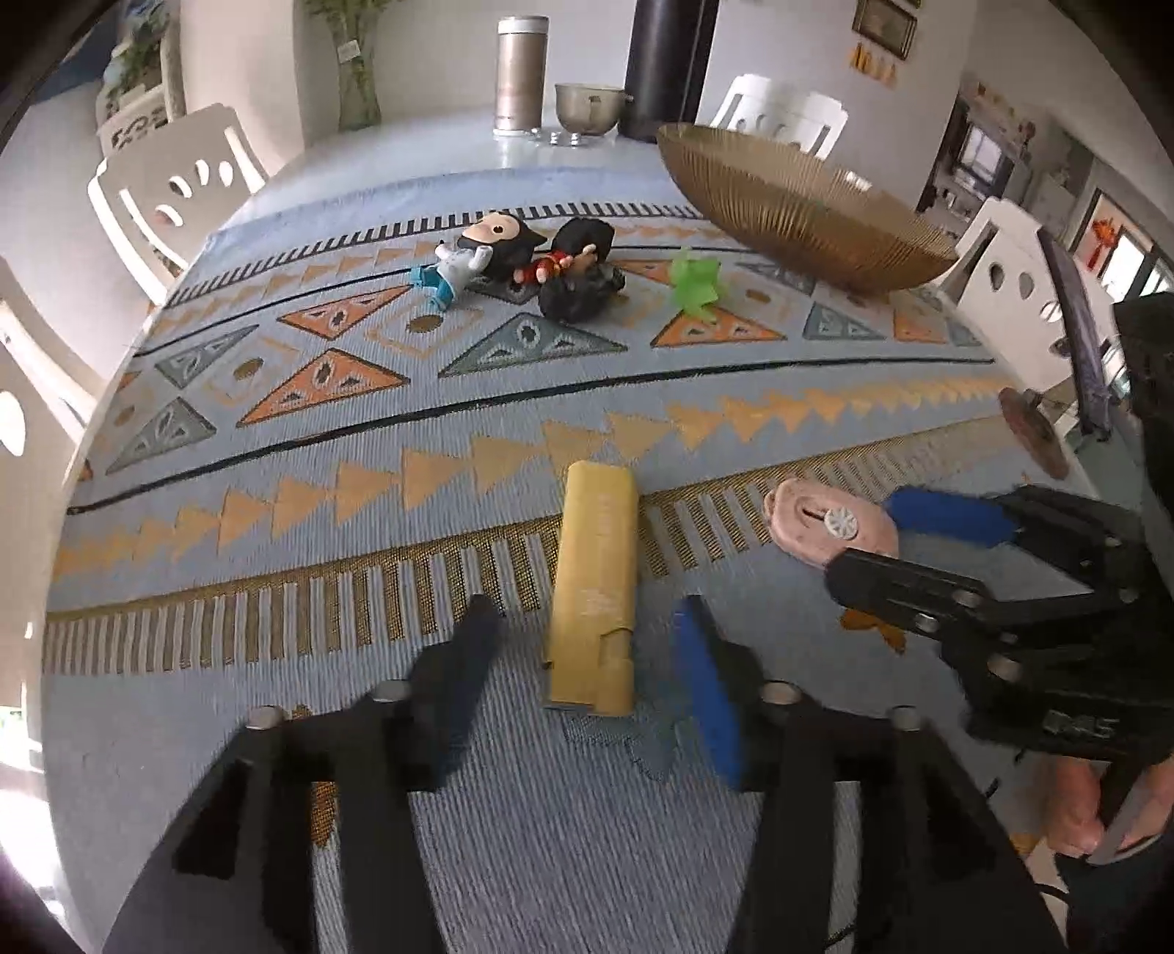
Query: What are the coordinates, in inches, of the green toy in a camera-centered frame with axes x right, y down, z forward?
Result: (2.3, -4.2, 8.5)
